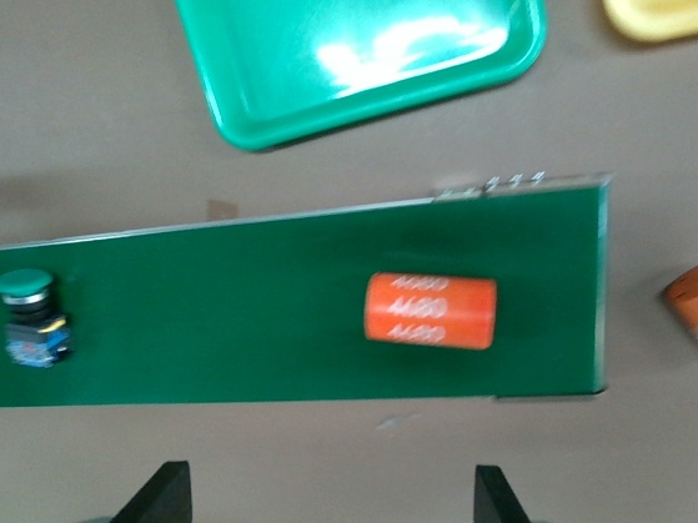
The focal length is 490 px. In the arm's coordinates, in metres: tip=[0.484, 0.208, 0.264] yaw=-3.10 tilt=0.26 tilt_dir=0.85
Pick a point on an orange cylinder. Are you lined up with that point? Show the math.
Orange cylinder: pixel (411, 308)
Where the gripper would land: (396, 316)
Offset right in the picture ≈ 0.010 m
Offset up in the picture ≈ 0.006 m
Picture right, in the arm's axes = (cos(yaw), sin(yaw)) = (cos(-3.10), sin(-3.10)) = (-0.999, -0.042)
Picture up, in the arm's axes = (-sin(yaw), cos(yaw)) = (0.042, -0.999)
Move = offset right * picture right + offset up * picture up = 0.010 * (-0.999, -0.042) + 0.006 * (0.042, -0.999) = (-0.010, -0.006) m
New position = tip + move = (0.484, 0.208) + (-0.010, -0.006) = (0.474, 0.202) m
Length of the move = sqrt((-0.010)^2 + (-0.006)^2) = 0.012 m
Lined up (within 0.02 m)? 0.012 < 0.02, so yes
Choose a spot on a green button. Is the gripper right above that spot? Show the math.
Green button: pixel (29, 281)
Where the gripper would land: (396, 316)
Offset right in the picture ≈ -0.307 m
Offset up in the picture ≈ 0.007 m
Picture right, in the arm's axes = (cos(yaw), sin(yaw)) = (cos(-3.10), sin(-3.10)) = (-0.999, -0.042)
Picture up, in the arm's axes = (-sin(yaw), cos(yaw)) = (0.042, -0.999)
Move = offset right * picture right + offset up * picture up = -0.307 * (-0.999, -0.042) + 0.007 * (0.042, -0.999) = (0.307, 0.006) m
New position = tip + move = (0.484, 0.208) + (0.307, 0.006) = (0.791, 0.214) m
Length of the move = sqrt(0.307^2 + 0.006^2) = 0.307 m
Lined up (within 0.02 m)? 0.307 >= 0.02, so no
